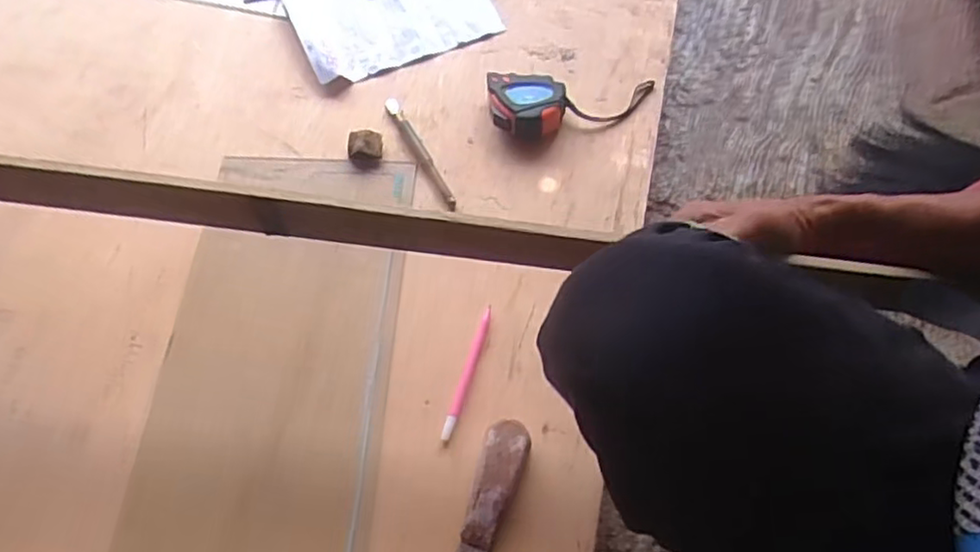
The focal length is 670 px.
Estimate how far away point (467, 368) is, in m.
0.63
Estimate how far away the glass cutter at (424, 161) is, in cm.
74.5
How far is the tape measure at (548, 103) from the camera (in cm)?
76.0
